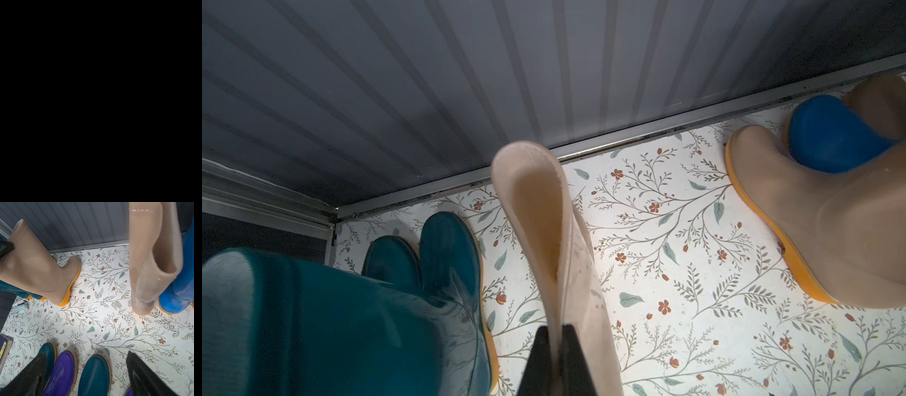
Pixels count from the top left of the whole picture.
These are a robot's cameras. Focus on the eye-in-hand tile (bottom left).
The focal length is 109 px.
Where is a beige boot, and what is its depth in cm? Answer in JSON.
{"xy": [31, 269], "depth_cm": 32.9}
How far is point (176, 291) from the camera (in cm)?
19.4
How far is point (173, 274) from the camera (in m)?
0.106
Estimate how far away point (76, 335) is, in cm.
42.0
